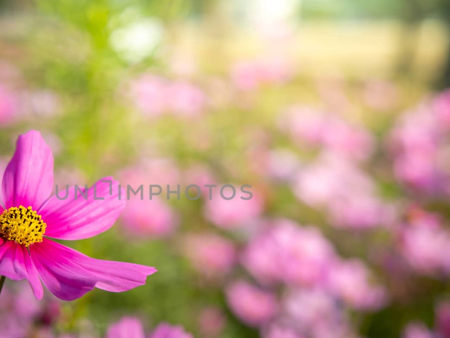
From the camera, how far is the pink petal at (97,268)? Give it in metres. Just the number.
Answer: 0.168
Let me know the depth of the pink cosmos flower at (18,223). Give it in metres. Just the number.
Answer: 0.177
